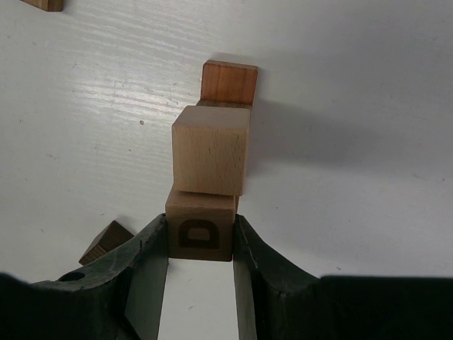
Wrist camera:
How far is the wood block tower @ (210, 131) laterally from where the fingertips are in m?
Answer:
right: 0.005m
What forward distance along the tool axis separates the fingertips from the wood block tower @ (210, 131) in m?
Answer:
0.009m
